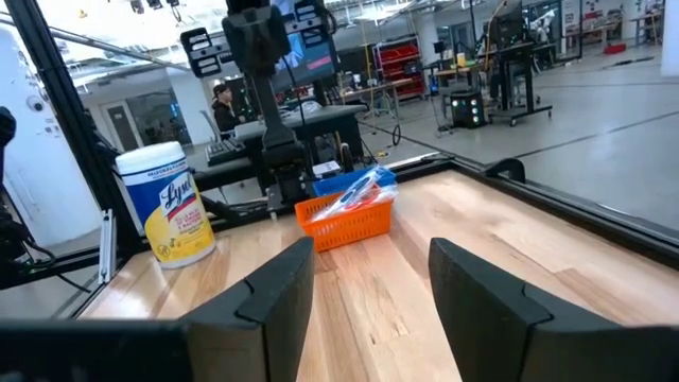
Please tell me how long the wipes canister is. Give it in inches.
8.2 inches
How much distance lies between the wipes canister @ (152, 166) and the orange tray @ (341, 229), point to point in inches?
12.7 inches
